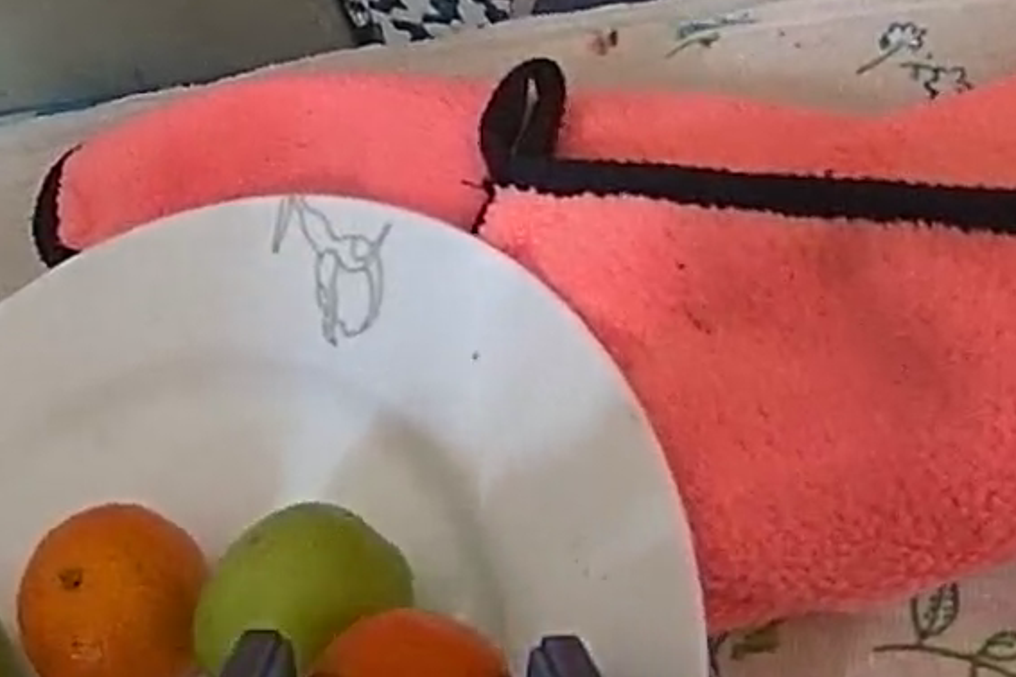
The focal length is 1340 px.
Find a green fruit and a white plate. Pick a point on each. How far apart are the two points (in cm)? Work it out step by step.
Green fruit: pixel (306, 573), depth: about 19.1 cm
White plate: pixel (225, 363), depth: about 24.9 cm
Gap across the image: about 3.5 cm
Depth gap = 24.9 - 19.1 = 5.8 cm
Straight-line distance = sqrt(gap across the image^2 + depth gap^2) = sqrt(3.5^2 + 5.8^2) = 6.8 cm
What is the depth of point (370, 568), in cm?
19.4
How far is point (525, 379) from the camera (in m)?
0.207
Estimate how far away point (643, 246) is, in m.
0.203
